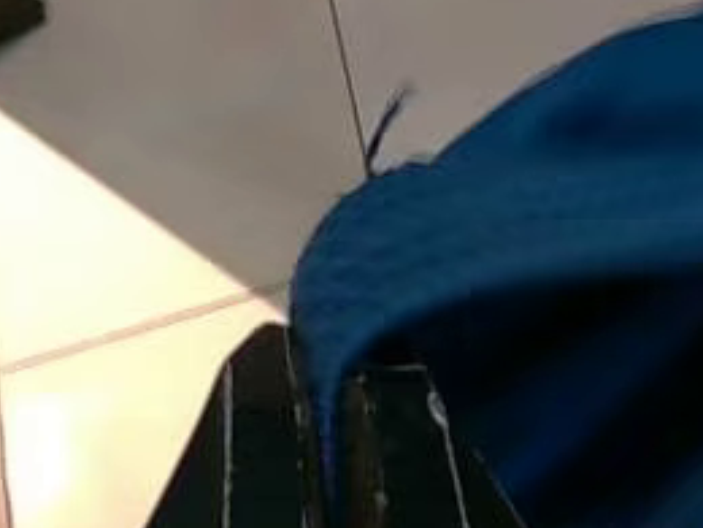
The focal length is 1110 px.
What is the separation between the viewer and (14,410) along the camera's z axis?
1.140m

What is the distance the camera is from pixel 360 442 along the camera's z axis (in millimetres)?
81

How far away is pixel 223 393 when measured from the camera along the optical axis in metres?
0.091

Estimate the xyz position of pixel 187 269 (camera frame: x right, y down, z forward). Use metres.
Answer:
(-0.162, 0.005, 1.066)

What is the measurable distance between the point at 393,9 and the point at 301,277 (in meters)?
0.934

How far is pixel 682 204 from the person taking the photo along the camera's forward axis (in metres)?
0.111

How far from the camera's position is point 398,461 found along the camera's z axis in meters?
0.080

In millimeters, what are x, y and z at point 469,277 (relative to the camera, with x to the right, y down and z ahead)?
(10, 1, 96)

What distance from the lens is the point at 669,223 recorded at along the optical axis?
10.9 centimetres

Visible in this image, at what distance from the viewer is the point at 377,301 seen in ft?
0.305

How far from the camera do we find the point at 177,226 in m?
1.079

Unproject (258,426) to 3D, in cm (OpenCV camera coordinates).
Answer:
(-0.7, 1.2, 8.3)

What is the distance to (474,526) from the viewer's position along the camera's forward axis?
7.8 centimetres
